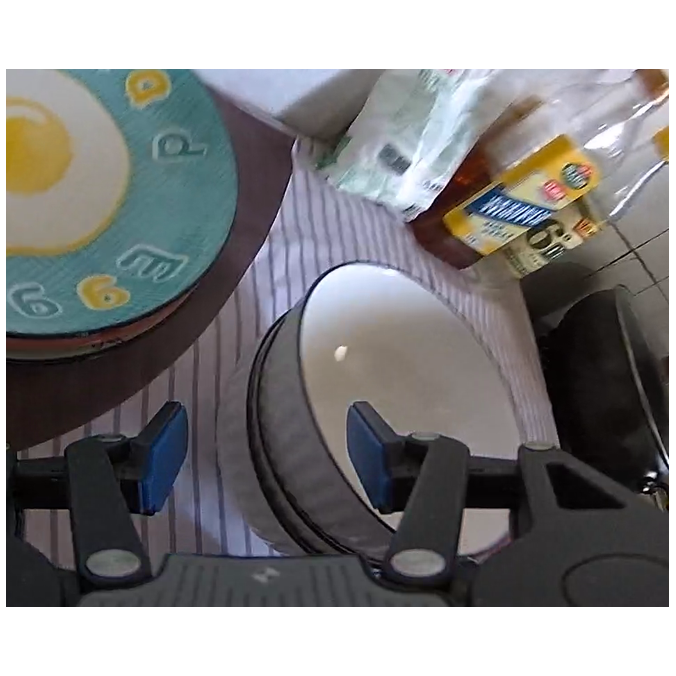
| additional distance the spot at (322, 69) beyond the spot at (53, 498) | 248 mm |
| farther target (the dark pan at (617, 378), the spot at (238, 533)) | the dark pan at (617, 378) |
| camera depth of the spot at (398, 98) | 332 mm |
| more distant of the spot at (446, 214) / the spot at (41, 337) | the spot at (446, 214) |
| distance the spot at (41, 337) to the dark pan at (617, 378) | 525 mm |
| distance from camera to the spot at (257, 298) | 276 mm |
